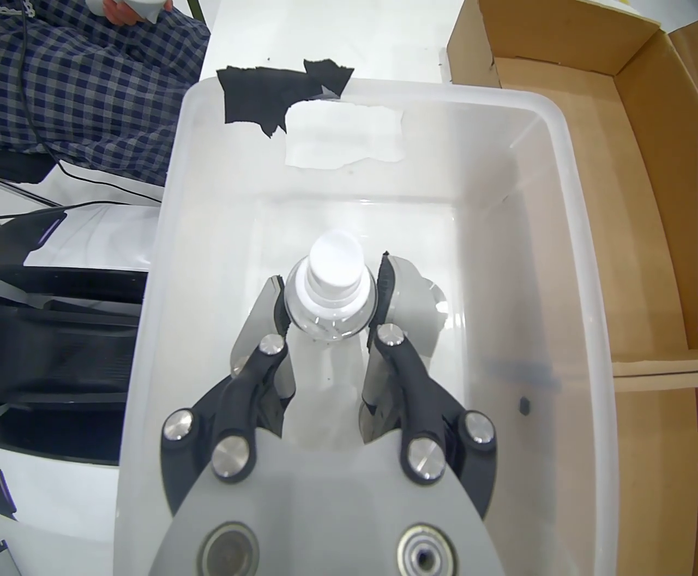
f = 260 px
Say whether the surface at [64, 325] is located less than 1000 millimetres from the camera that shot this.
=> yes
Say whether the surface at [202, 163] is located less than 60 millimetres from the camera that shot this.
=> no
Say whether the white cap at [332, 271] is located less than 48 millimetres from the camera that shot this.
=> no
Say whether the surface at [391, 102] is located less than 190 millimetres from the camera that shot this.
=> yes
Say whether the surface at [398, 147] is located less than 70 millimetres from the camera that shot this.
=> no
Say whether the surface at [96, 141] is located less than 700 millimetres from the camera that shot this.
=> yes
